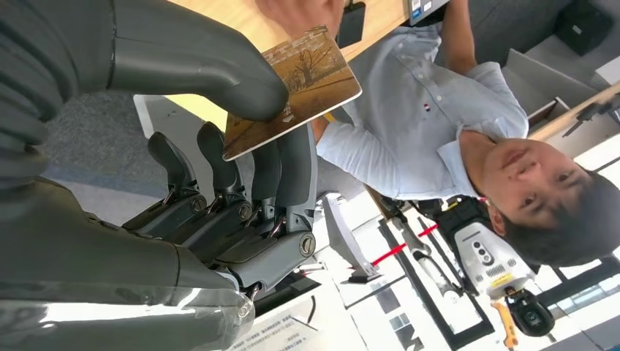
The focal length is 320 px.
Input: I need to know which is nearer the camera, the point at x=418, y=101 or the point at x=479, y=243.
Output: the point at x=418, y=101
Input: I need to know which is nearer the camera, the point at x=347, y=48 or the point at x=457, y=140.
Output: the point at x=347, y=48
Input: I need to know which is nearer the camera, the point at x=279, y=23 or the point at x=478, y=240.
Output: the point at x=279, y=23
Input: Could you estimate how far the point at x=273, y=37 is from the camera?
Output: 46.5 centimeters
